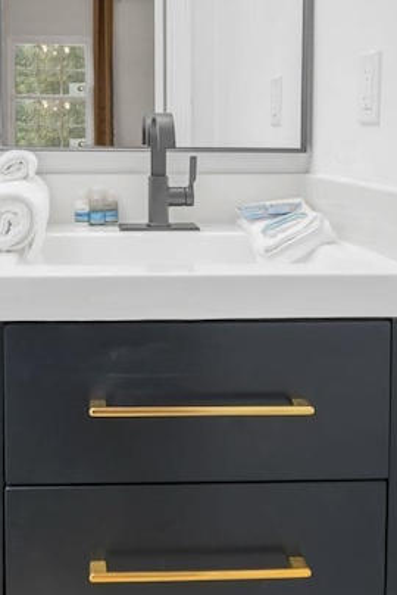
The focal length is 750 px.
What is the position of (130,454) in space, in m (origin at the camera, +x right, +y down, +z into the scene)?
(-0.10, 0.20, 1.07)

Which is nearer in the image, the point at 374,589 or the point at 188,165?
the point at 374,589

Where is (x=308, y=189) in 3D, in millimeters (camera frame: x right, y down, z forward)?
(222, -224, 1569)

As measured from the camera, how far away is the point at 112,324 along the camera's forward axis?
1.04 metres

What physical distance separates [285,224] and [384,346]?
1.02 feet

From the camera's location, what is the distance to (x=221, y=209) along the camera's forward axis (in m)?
1.61

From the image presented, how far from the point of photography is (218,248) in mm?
1464

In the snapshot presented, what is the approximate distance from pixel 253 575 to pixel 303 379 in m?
0.27

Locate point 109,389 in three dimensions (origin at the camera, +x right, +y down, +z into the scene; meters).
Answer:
(-0.12, 0.12, 1.06)

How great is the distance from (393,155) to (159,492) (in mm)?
606

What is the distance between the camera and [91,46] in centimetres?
145

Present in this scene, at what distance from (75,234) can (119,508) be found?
514 millimetres

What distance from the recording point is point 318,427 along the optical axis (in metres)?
1.11

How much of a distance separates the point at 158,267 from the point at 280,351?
0.82 ft

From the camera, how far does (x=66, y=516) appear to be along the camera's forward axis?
3.56 feet

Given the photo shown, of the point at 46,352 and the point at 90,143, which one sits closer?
the point at 46,352

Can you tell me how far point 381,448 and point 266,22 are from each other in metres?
0.85

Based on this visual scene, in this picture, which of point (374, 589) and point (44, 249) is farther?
point (44, 249)

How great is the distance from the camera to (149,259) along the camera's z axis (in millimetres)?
1441

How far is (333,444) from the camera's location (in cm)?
112

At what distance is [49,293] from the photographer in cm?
101
